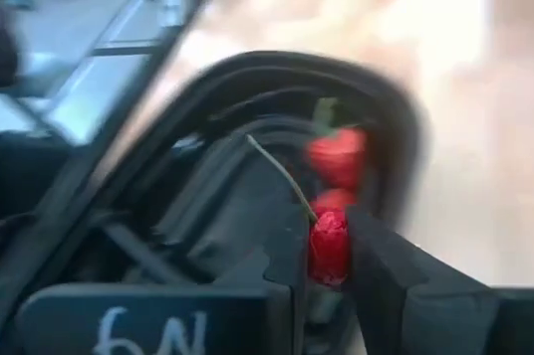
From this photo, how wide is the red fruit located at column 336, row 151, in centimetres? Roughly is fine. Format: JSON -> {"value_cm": 3}
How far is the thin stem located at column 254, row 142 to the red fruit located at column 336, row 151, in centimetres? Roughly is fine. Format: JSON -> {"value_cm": 7}
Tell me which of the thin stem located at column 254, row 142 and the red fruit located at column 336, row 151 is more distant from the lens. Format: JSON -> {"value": "thin stem"}
